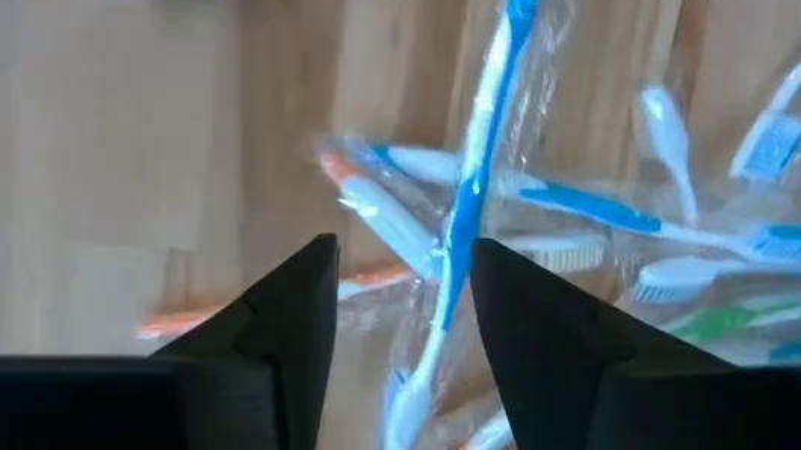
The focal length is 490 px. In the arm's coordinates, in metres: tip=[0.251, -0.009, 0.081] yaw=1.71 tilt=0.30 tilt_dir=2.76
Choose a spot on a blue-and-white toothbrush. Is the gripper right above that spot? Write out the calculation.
Blue-and-white toothbrush: at (408, 413)
Going straight down, the gripper lands at: (365, 221)
Offset right in the picture ~ 0.015 m
Offset up in the picture ~ -0.068 m
Picture right, in the arm's axes = (cos(yaw), sin(yaw)) = (cos(1.71), sin(1.71)) = (-0.139, 0.990)
Picture up, in the arm's axes = (-sin(yaw), cos(yaw)) = (-0.990, -0.139)
Move = offset right * picture right + offset up * picture up = 0.015 * (-0.139, 0.990) + (-0.068) * (-0.990, -0.139) = (0.065, 0.024) m
Target = tip + move = (0.251, -0.009) + (0.065, 0.024) = (0.316, 0.015) m
Distance to move = sqrt(0.065**2 + 0.024**2) = 0.069 m
Lined up (within 0.02 m)? 0.069 >= 0.02, so no
